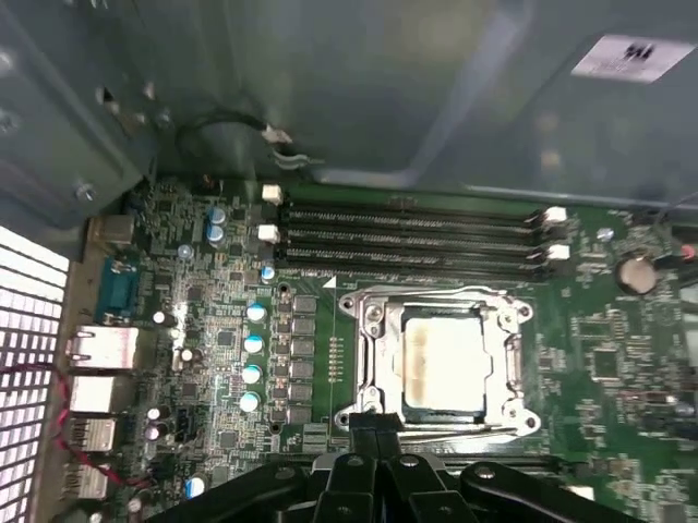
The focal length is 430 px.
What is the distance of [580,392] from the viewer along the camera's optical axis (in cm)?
22.5

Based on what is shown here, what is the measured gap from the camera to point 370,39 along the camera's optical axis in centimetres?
13.5

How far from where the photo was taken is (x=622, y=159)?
0.20 meters

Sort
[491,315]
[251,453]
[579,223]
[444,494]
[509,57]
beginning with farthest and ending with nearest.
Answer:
[579,223], [491,315], [251,453], [509,57], [444,494]

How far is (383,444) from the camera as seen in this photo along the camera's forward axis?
0.13 m

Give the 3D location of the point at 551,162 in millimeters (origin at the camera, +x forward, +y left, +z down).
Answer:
(205, -97, -50)

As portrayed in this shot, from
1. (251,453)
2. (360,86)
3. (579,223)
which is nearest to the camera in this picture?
(360,86)

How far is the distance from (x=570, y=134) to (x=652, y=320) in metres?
0.13

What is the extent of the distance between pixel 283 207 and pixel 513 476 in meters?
0.15

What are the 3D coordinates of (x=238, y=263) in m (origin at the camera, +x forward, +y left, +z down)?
(0.219, 0.056, -0.002)

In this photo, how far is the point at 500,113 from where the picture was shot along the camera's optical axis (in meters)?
0.17

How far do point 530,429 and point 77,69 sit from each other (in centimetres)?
23.8

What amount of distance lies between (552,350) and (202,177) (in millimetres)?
206

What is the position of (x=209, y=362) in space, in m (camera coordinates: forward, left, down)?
(0.207, 0.067, 0.046)

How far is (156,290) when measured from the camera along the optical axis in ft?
0.69

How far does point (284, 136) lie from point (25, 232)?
10.4 centimetres

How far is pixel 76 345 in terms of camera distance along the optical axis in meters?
0.17

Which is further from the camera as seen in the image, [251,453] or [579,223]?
[579,223]

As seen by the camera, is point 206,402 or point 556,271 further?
point 556,271

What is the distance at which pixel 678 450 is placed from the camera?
0.23 m

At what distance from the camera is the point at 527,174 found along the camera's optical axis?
21.9 cm

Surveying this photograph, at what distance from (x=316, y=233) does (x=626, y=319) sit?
0.583ft

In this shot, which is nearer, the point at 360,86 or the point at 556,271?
the point at 360,86
